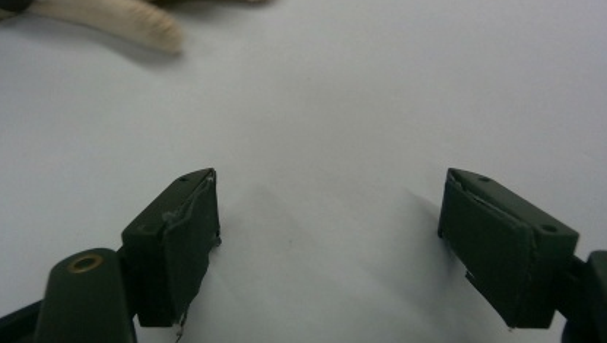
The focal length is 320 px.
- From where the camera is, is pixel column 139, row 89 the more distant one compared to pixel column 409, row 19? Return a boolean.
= False
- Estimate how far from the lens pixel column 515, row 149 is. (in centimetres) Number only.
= 11
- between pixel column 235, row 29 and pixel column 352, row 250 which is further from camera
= pixel column 235, row 29
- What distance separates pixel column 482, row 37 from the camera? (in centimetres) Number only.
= 15
